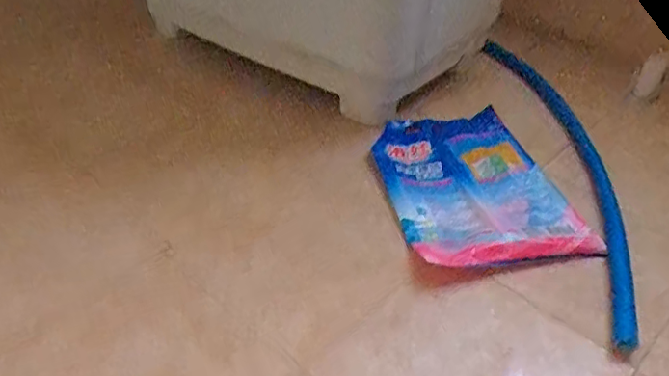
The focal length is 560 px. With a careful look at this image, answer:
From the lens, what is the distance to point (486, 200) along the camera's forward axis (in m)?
0.974

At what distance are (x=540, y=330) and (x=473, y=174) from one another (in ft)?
1.160

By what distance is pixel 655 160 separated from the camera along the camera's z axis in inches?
44.79

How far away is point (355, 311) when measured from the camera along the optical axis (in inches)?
31.28

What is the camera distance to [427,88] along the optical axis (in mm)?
1234

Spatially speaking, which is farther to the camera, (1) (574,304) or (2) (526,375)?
(1) (574,304)

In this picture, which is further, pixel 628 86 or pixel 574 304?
pixel 628 86

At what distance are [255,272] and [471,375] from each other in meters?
0.344

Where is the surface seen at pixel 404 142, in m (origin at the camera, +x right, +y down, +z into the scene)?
(0.135, -0.089, 1.090)

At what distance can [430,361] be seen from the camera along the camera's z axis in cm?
72.4

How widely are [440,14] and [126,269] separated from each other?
75.4 cm

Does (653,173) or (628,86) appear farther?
(628,86)

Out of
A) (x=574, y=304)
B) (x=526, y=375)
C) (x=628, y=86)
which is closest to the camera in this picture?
(x=526, y=375)

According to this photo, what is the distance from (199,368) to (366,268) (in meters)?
0.279

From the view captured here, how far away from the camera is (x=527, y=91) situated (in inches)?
49.95

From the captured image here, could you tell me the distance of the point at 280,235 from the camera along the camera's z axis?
2.974ft

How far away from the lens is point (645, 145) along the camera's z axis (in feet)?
3.852

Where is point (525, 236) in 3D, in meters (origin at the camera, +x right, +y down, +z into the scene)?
(0.300, 0.076, 0.883)

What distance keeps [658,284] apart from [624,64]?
69.5 cm

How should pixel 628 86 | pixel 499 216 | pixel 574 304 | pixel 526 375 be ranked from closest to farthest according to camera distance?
1. pixel 526 375
2. pixel 574 304
3. pixel 499 216
4. pixel 628 86

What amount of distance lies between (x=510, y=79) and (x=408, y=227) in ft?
1.851

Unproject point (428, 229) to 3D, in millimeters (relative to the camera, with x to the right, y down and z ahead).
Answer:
(149, 67, 896)

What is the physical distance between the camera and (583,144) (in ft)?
3.786
